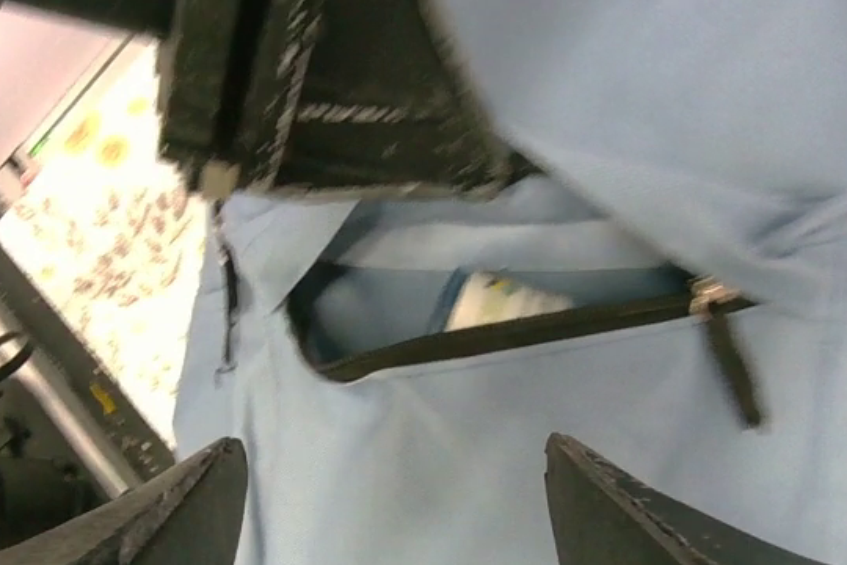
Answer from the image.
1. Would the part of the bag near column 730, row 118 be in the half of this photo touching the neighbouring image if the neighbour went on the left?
no
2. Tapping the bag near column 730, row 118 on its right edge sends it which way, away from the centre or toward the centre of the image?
toward the centre
